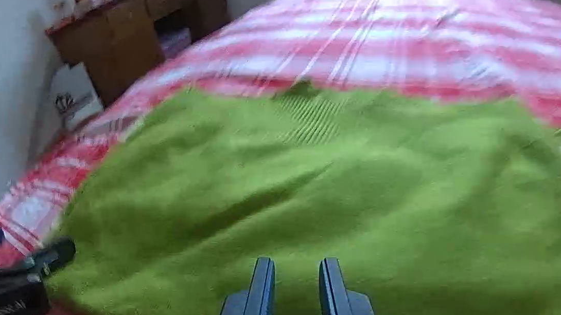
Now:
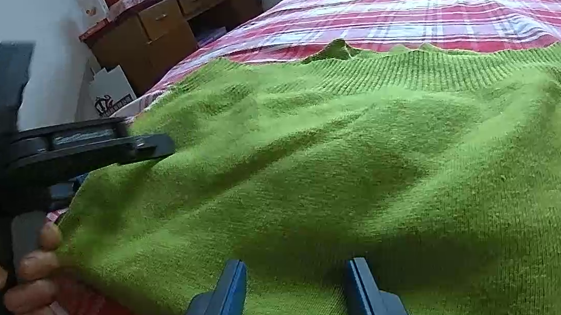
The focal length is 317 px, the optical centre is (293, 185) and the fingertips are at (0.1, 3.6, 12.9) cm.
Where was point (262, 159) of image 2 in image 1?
[232, 214]
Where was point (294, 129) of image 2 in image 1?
[261, 181]
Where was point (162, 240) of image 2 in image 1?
[151, 282]
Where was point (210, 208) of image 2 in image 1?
[190, 255]
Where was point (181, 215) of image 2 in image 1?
[164, 259]
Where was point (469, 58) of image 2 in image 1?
[426, 112]
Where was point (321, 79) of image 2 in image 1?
[287, 123]
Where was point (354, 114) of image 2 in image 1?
[318, 168]
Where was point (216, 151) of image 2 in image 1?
[190, 196]
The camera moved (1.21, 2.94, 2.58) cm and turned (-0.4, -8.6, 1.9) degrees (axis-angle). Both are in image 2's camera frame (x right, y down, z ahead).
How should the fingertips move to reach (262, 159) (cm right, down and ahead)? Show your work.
In image 1: (232, 214)
Lens distortion: small
Corrected for the turn = (232, 214) rotated by (0.4, 8.6, -1.9) degrees = (281, 212)
Shift in y = 212 - 159 = 53 px
Pixels from centre = 212 - 185 = 27 px
Depth = (focal length · move down - pixels from centre · move ahead) / shift = (317 · 2.94 - 27 · 2.58) / 53 = (931.98 - 69.66) / 53 = 862.32 / 53 = 16.3 cm
Right of the camera = (x - centre x) · depth / focal length = (262 - 293) · 16.3 / 317 = -1.6 cm
Down from the camera = (y - centre y) · depth / focal length = (159 - 185) · 16.3 / 317 = -1.3 cm
From the fingertips = (right, down, depth) - fingertips = (-1.6, -1.3, 16.3) - (0.1, 3.6, 12.9) = (-1.7, -4.9, 3.4) cm
Between the fingers? no
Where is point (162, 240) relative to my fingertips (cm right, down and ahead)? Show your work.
In image 1: (151, 282)
Lens distortion: too large to triangulate
Depth ≈ 15.5 cm
Right of the camera ≈ -6.9 cm
Down from the camera ≈ 2.9 cm
From the fingertips = (right, down, depth) - fingertips = (-6.9, 2.9, 15.5) - (0.1, 3.6, 12.9) = (-7.0, -0.7, 2.6) cm
Between the fingers? no
